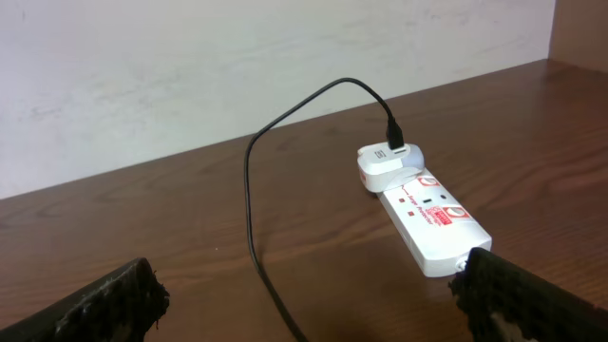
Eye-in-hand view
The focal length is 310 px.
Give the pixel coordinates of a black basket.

not in this picture

